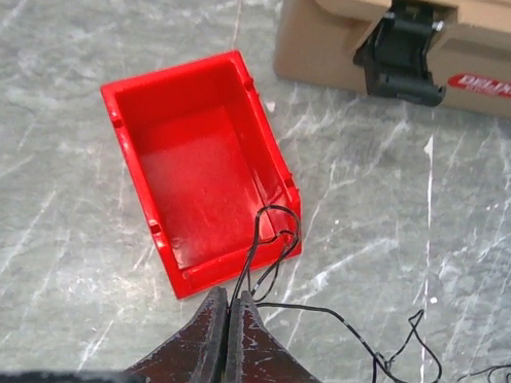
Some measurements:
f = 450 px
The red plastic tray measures 0.118 meters across.
